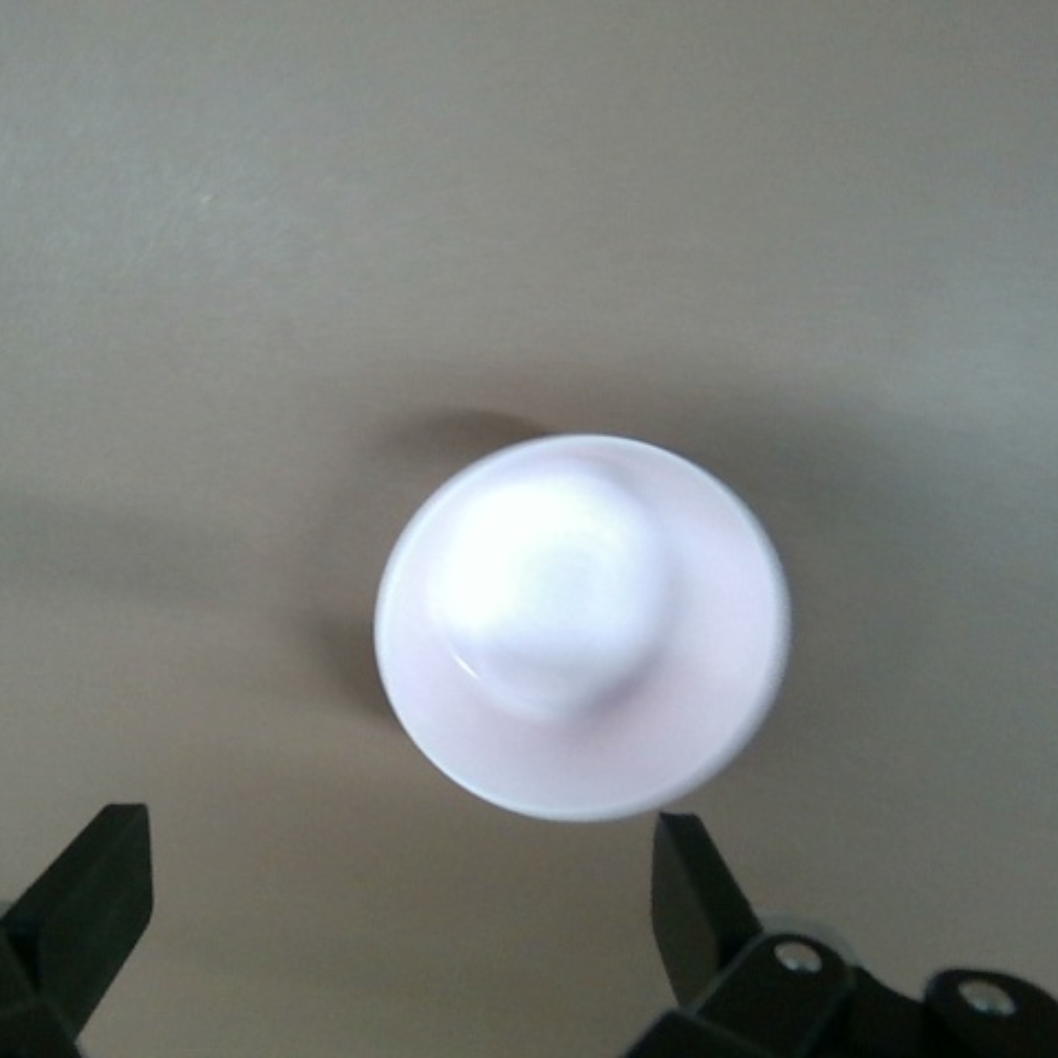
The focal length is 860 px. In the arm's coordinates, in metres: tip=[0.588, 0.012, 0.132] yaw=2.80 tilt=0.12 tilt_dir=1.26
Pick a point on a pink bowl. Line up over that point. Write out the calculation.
Pink bowl: pixel (583, 622)
Going straight down, the gripper lands at: (422, 659)
Gap right in the picture ≈ 0.054 m
Gap up in the picture ≈ 0.006 m
Picture right, in the arm's axes = (cos(yaw), sin(yaw)) = (cos(2.80), sin(2.80)) = (-0.942, 0.335)
Picture up, in the arm's axes = (-sin(yaw), cos(yaw)) = (-0.335, -0.942)
Move = gap right × picture right + gap up × picture up = 0.054 × (-0.942, 0.335) + 0.006 × (-0.335, -0.942) = (-0.053, 0.012) m
Goal = tip + move = (0.588, 0.012) + (-0.053, 0.012) = (0.535, 0.024) m
Distance to move = √((-0.053)² + 0.012²) = 0.054 m
Lined up before the move (within 0.02 m)? 0.054 ≥ 0.02, so no
